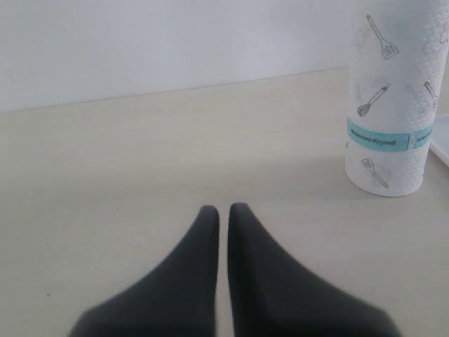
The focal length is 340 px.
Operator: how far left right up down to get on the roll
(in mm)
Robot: right: 150 mm, then up: 8 mm
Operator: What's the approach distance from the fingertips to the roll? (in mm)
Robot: approximately 208 mm
